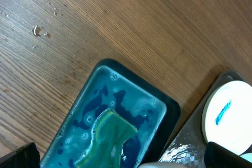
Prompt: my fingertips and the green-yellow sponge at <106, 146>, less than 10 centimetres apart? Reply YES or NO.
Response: NO

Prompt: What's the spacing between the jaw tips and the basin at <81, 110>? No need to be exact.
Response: about 21 centimetres

